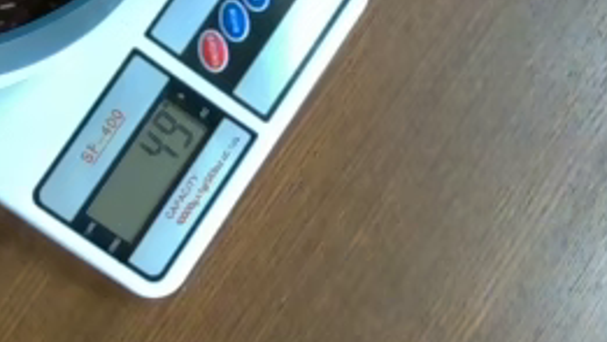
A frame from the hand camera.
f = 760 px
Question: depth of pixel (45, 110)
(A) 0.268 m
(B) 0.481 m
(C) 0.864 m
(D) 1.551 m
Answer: (A) 0.268 m

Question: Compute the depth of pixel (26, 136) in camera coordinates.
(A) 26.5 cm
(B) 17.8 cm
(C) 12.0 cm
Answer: (A) 26.5 cm

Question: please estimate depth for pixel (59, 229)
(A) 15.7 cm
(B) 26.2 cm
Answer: (B) 26.2 cm

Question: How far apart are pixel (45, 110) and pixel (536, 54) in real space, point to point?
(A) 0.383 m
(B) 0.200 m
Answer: (B) 0.200 m

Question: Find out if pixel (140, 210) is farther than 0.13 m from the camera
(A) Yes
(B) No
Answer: (A) Yes

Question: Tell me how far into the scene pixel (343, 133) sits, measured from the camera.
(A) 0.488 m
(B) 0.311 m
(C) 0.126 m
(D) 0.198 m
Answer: (B) 0.311 m

